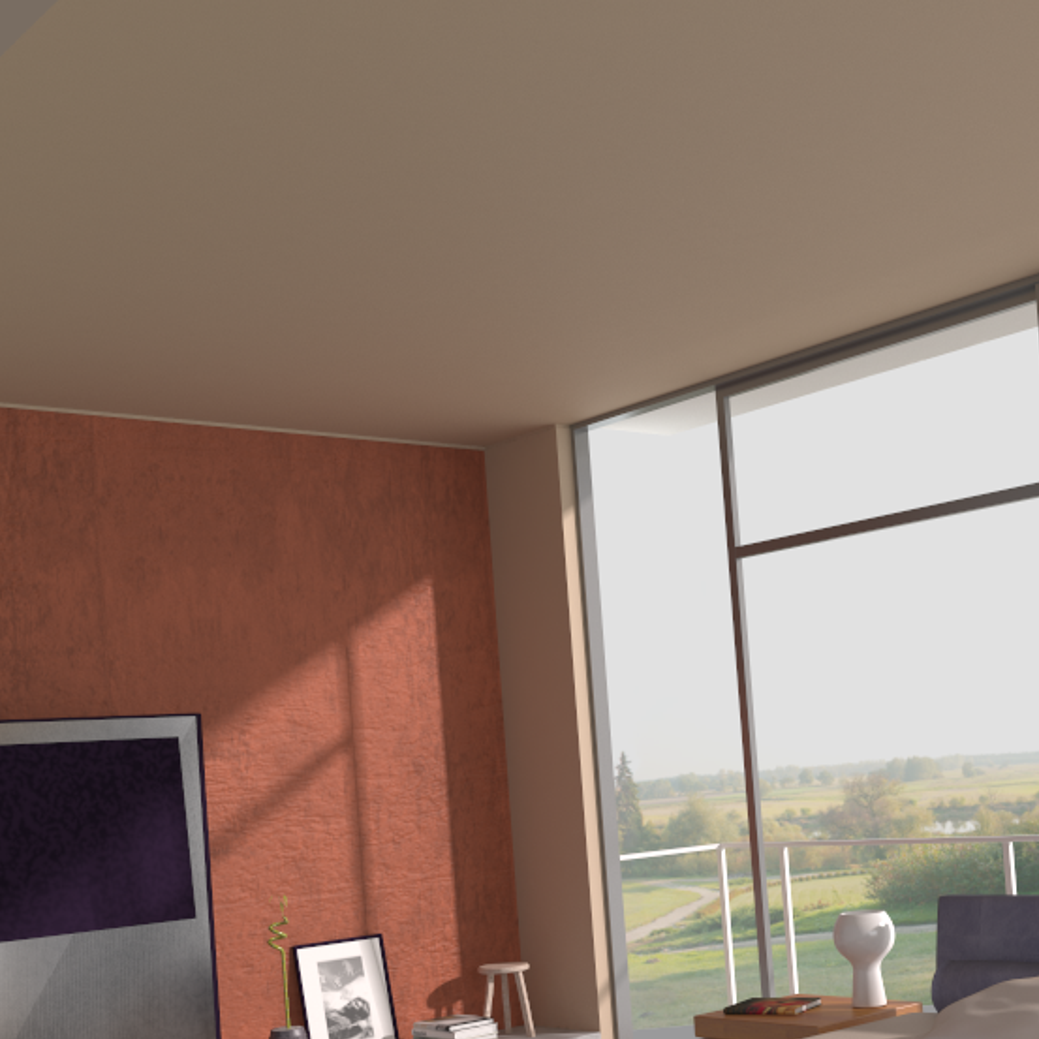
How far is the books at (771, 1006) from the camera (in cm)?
615.6
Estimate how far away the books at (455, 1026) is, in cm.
753.8
